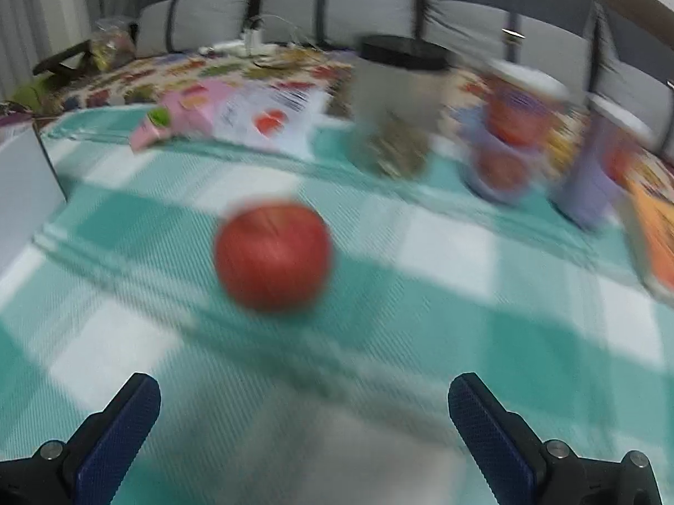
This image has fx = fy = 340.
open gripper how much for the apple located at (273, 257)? Approximately 62 mm.
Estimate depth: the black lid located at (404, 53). I'd estimate 210 mm.
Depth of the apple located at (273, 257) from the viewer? Roughly 165 mm.
